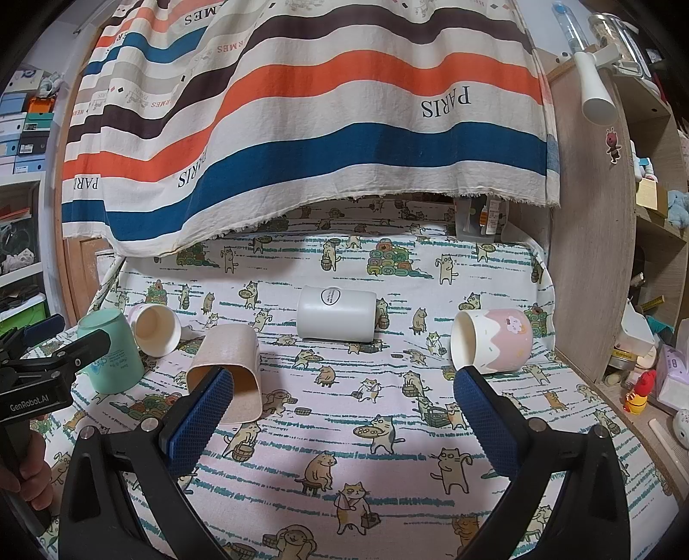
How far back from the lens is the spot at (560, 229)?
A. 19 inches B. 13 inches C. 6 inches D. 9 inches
B
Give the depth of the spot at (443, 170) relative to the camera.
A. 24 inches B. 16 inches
B
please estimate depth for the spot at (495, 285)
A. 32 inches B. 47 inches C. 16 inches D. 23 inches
C
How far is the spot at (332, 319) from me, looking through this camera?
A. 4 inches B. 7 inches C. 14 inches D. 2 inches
C
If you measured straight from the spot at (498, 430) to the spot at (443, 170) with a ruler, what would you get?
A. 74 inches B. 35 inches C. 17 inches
C
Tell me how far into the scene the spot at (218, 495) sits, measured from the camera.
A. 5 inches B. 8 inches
A
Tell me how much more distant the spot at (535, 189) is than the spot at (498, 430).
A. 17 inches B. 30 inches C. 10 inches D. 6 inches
C
